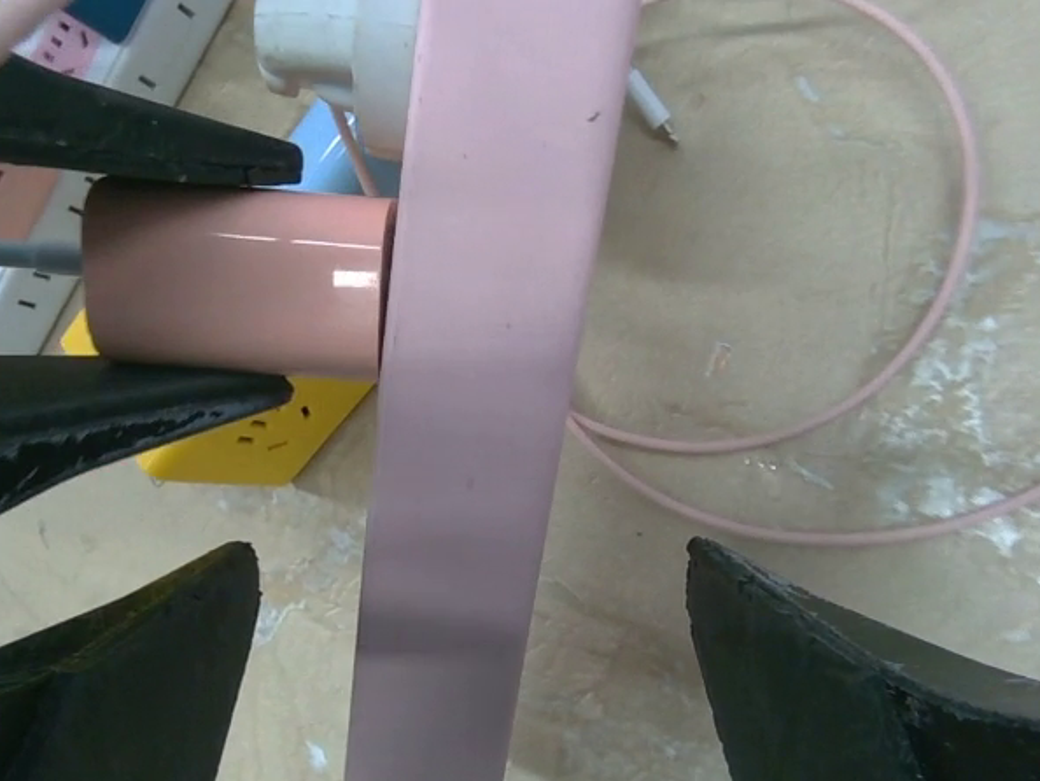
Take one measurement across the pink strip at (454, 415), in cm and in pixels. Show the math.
Physical span ≈ 2.6 cm
Opposite edges: (381, 406), (563, 429)
Span in the image = sqrt((563 - 381)^2 + (429 - 406)^2) = 183 px
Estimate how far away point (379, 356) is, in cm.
10.7
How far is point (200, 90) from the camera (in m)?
0.288
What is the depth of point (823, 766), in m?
0.089
